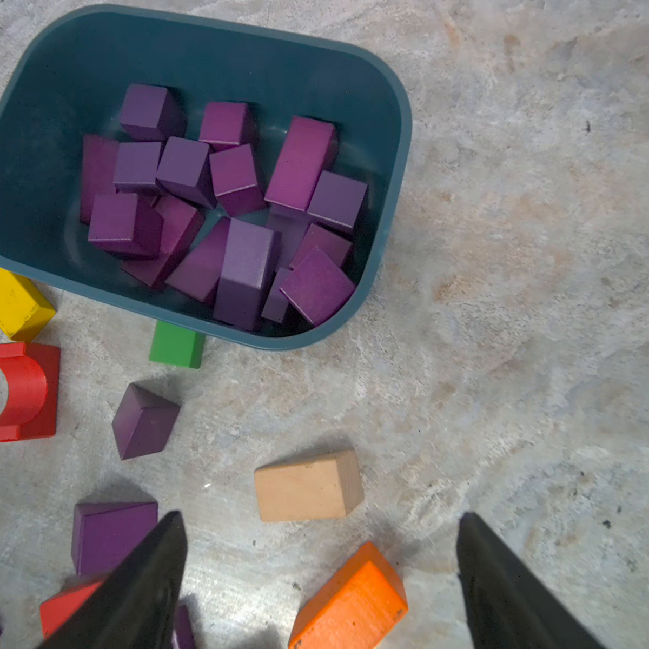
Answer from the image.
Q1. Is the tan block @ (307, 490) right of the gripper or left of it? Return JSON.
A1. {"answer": "left"}

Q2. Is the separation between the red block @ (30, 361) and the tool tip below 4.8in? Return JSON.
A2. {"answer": false}

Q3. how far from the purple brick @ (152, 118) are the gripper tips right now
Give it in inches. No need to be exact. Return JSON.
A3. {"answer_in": 10}

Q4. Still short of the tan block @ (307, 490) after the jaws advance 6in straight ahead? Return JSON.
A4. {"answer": false}

